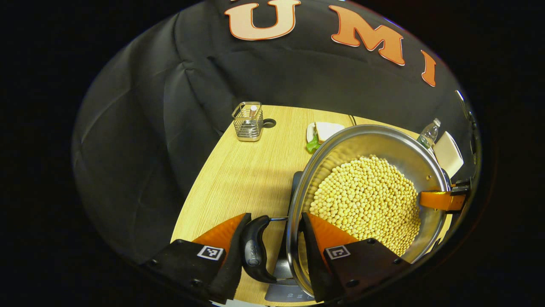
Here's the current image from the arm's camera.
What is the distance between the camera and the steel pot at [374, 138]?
Approx. 16.1 centimetres.

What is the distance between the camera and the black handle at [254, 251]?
Approx. 7.9 centimetres.

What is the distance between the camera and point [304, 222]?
Approx. 11.1 centimetres.

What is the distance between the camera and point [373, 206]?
Approx. 14.5 centimetres.

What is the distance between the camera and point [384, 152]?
Approx. 17.3 centimetres.

